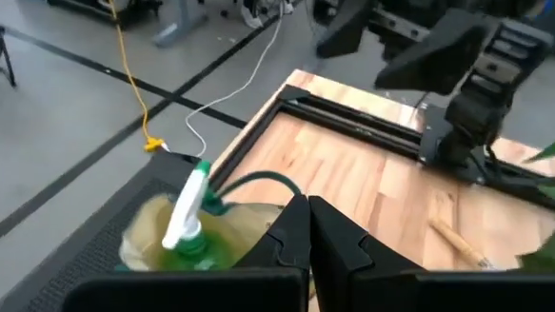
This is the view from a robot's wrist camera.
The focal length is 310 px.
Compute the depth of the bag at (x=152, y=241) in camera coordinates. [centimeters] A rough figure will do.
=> 32 cm or so.
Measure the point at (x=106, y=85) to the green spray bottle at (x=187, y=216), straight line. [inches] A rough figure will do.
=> Estimated: 83 in.
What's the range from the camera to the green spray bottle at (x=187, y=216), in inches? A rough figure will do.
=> 12 in from the camera.
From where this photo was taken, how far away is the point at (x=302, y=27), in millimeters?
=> It's roughly 2911 mm from the lens.
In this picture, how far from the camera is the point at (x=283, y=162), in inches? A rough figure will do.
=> It's about 23 in away.
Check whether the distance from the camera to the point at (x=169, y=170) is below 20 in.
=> no
